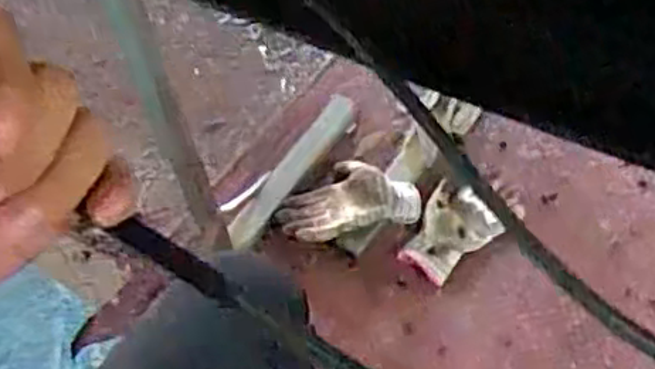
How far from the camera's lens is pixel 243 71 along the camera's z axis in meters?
1.556

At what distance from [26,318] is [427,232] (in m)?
0.584

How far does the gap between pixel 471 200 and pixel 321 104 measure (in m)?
0.333

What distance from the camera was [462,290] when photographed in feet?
4.160

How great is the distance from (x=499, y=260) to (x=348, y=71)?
0.420 meters

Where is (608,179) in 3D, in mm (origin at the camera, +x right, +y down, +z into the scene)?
(415, -7, 1328)

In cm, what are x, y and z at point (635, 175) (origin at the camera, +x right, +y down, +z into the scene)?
(45.5, -1.4, 132.8)

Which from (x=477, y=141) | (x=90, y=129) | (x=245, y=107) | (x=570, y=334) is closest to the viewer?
(x=90, y=129)

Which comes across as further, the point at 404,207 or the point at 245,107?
the point at 245,107

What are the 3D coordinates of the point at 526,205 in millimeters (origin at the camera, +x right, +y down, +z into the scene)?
(293, 30, 1325)

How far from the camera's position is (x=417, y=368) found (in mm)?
1205

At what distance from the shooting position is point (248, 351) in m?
0.671

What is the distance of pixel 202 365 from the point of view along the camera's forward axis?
655 mm

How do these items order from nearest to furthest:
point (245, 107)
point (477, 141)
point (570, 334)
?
point (570, 334)
point (477, 141)
point (245, 107)

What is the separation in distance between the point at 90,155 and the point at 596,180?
110.6cm

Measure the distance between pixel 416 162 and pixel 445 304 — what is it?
0.257 metres

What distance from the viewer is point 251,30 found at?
1.564 m

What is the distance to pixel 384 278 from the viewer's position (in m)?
1.279

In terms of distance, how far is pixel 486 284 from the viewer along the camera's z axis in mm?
1267

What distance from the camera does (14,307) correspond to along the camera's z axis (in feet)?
4.242

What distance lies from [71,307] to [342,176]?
0.435 metres

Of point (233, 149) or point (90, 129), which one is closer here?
point (90, 129)

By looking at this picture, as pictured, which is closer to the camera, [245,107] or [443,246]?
[443,246]
